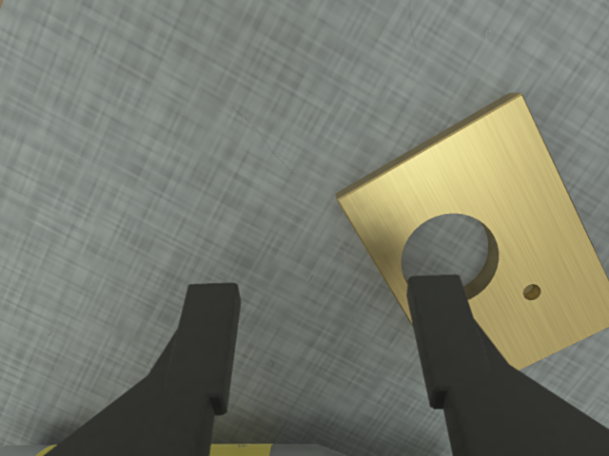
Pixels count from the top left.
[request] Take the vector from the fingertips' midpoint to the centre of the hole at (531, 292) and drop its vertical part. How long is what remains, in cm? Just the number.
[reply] 6.4
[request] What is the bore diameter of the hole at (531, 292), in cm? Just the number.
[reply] 0.5
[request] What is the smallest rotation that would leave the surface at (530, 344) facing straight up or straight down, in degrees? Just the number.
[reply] 0
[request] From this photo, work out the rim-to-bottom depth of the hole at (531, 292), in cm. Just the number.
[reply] 0.5
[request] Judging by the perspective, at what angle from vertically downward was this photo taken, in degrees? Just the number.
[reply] 16
